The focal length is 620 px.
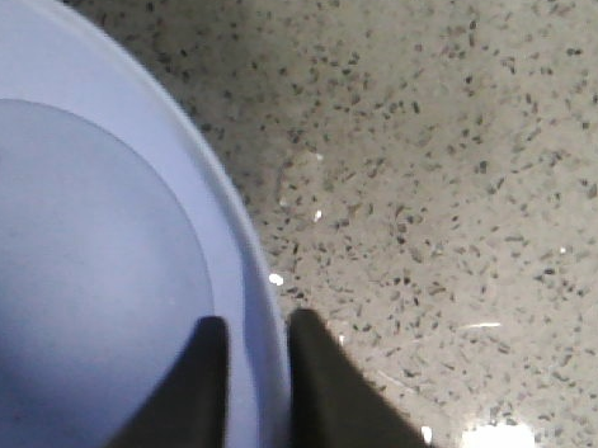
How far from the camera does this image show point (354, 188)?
16.7 cm

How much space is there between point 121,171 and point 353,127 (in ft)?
0.204

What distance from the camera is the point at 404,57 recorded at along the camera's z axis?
0.164 meters

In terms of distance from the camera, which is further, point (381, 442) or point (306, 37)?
point (306, 37)

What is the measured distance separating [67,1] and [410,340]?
0.130 m

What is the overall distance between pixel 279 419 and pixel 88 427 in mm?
81

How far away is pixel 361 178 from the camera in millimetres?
167

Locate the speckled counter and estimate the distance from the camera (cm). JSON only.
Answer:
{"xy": [461, 127], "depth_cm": 16.5}

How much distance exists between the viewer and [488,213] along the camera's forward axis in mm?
166

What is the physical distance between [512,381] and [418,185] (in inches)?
2.23

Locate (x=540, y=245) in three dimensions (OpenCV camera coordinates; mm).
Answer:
(62, 5, 167)

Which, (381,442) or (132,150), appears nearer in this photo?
(381,442)

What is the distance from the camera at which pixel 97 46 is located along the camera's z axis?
0.135m

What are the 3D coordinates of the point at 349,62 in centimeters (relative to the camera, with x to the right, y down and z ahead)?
(1.3, -4.3, 16.4)

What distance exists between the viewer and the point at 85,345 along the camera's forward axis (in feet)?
0.530

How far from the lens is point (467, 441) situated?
17.2 centimetres

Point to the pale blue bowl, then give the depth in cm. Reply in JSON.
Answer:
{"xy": [3, 254], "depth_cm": 16.0}

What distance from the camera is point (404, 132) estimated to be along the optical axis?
0.165 meters
